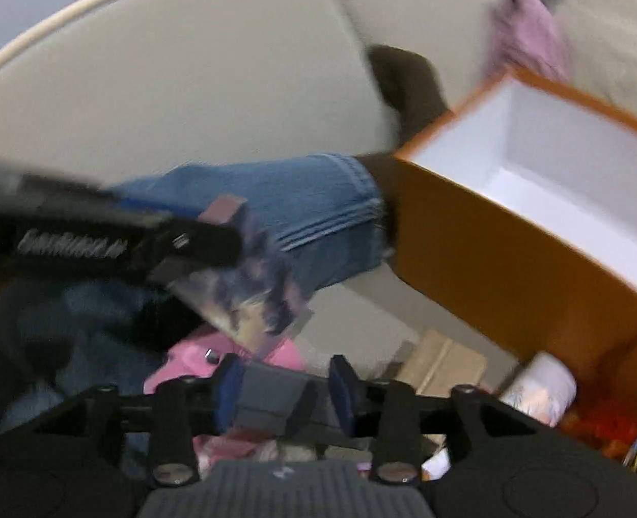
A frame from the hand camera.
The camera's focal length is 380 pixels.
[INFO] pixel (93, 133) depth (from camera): 295 mm.
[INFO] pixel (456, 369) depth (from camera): 200 mm.
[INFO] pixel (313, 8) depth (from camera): 368 mm.
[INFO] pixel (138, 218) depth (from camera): 125 mm.
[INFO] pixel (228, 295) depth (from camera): 193 mm.
